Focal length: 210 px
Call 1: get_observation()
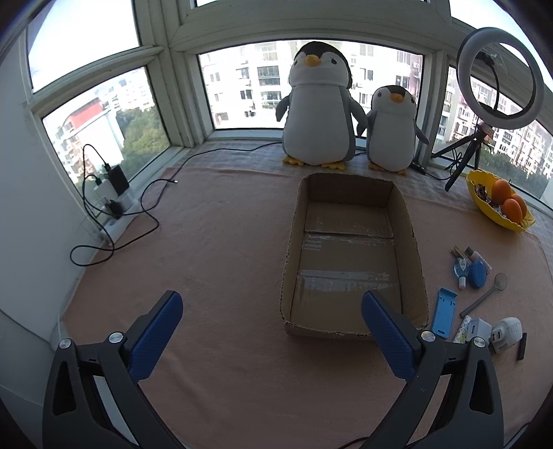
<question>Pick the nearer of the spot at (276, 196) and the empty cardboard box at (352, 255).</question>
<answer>the empty cardboard box at (352, 255)</answer>
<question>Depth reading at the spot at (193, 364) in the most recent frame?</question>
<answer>8.7 inches</answer>
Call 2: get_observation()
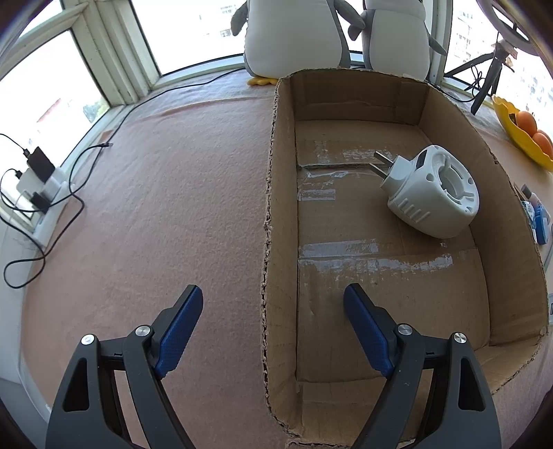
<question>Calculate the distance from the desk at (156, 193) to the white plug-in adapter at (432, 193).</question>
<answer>9.3 inches</answer>
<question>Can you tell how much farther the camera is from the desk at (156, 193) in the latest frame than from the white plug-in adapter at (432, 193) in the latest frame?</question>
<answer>4.1 inches</answer>
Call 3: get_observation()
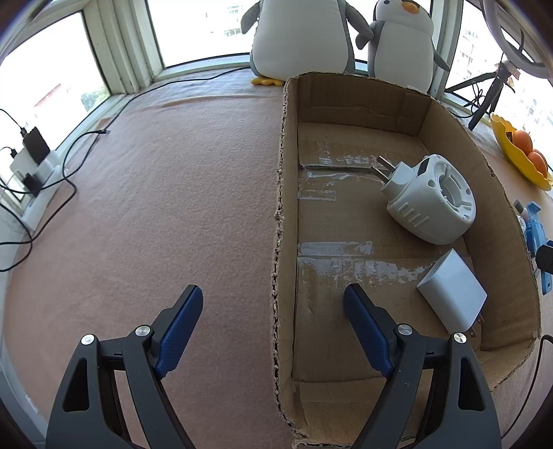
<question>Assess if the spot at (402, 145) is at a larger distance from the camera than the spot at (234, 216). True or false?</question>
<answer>true</answer>
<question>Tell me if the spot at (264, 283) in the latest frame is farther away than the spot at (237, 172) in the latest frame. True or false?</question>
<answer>false</answer>
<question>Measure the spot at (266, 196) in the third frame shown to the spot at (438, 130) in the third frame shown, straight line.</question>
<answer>7.9 inches</answer>
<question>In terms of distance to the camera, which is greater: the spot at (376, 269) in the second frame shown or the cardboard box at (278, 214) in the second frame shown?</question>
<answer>the spot at (376, 269) in the second frame shown</answer>
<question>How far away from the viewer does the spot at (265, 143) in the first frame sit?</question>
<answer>23.3 inches</answer>
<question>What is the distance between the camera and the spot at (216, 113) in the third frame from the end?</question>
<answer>24.3 inches</answer>
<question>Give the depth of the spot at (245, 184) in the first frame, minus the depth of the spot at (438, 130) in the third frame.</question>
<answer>11.9 inches</answer>
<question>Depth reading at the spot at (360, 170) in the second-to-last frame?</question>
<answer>6.5 inches</answer>
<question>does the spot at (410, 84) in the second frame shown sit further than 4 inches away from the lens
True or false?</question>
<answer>true</answer>
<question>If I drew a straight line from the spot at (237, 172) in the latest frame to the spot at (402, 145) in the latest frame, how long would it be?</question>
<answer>7.1 inches</answer>
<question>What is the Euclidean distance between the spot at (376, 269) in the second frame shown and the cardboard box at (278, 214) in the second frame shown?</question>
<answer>3.0 inches</answer>
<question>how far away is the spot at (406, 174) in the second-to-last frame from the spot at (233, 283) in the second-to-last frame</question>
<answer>5.4 inches</answer>
